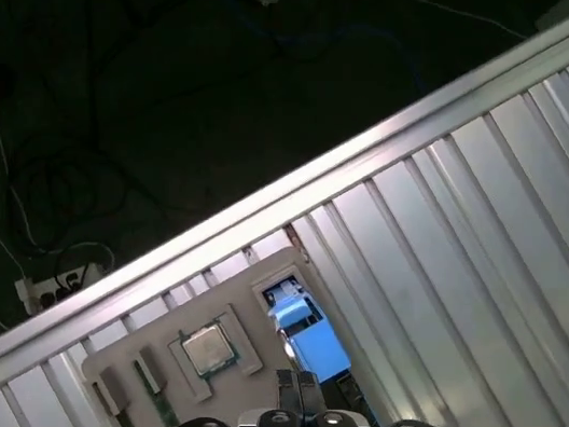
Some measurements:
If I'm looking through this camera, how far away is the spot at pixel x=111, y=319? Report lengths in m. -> About 0.355 meters from the camera.
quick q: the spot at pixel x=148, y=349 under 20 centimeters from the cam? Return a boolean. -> false
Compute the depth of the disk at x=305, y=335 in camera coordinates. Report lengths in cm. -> It's 20.5 centimeters away.
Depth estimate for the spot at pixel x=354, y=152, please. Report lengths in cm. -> It's 37.3 centimeters away.
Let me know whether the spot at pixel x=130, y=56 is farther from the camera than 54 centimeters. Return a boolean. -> true
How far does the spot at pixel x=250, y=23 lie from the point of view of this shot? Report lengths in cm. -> Close to 122.8 centimeters.
